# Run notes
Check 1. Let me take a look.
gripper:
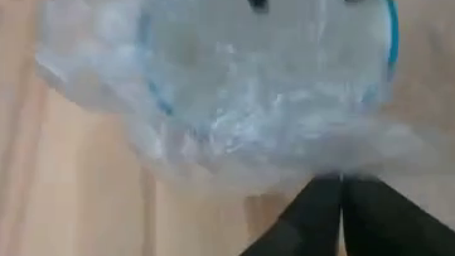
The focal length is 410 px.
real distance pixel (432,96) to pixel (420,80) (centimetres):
1.3
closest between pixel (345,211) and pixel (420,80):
pixel (345,211)
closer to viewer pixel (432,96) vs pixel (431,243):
pixel (431,243)
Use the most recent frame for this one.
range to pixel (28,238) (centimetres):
24.9
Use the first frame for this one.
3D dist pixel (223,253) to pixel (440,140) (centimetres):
13.6
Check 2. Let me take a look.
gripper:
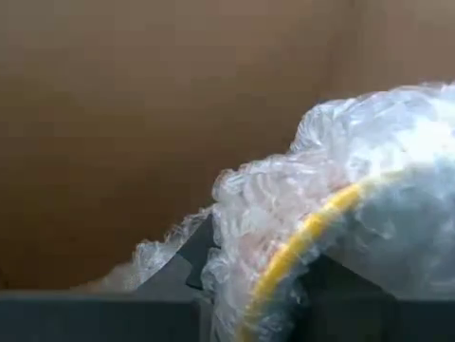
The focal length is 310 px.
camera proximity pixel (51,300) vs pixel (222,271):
pixel (51,300)
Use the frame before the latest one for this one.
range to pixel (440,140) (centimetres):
21.8
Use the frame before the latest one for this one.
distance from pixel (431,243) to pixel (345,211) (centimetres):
2.9
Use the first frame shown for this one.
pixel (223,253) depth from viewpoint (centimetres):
22.3
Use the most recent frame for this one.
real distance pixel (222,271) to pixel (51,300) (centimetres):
4.3
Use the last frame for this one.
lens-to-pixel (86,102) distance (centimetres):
16.9
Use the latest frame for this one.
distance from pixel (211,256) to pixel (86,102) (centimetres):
13.6
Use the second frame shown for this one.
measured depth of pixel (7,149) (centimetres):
16.4
